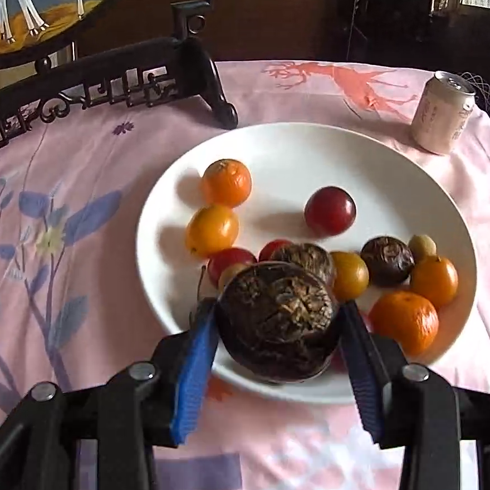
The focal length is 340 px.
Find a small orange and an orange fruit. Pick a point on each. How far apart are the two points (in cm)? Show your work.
Small orange: pixel (433, 277), depth ≈ 21.1 cm
Orange fruit: pixel (226, 184), depth ≈ 25.6 cm
Gap in the image plane ≈ 15.7 cm
Depth gap = 25.6 − 21.1 = 4.5 cm
Distance = √(gap in the image plane² + depth gap²) = √(15.7² + 4.5²) = 16.3 cm
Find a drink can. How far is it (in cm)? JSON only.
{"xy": [445, 106], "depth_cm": 33.5}
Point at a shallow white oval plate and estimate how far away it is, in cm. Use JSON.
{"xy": [291, 158], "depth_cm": 31.8}
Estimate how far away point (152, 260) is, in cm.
21.6
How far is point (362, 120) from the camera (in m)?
0.41
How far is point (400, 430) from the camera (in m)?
0.06
